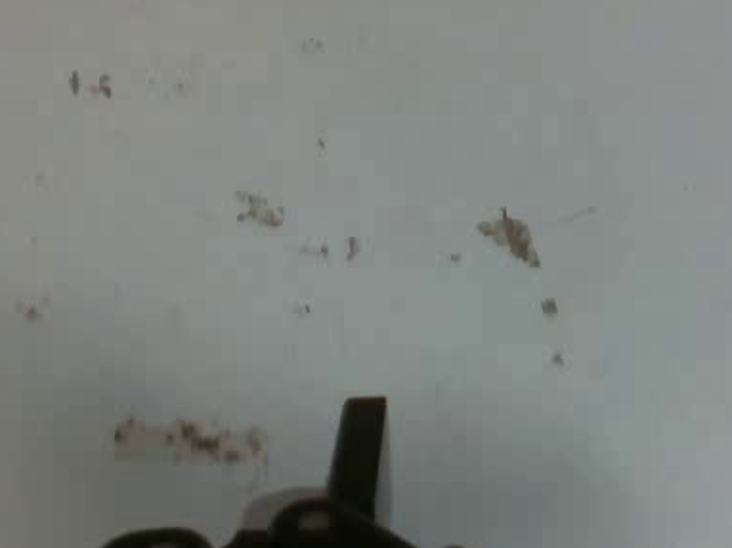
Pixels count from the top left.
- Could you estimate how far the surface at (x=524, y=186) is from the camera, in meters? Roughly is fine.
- 0.34 meters
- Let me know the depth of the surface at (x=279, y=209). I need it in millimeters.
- 350 millimeters
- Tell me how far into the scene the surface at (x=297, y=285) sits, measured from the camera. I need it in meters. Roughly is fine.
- 0.34 meters
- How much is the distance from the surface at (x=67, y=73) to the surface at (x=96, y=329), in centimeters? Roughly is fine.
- 8 centimeters
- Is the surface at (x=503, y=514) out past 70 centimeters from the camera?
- no
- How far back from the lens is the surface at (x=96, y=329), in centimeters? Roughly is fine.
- 35 centimeters
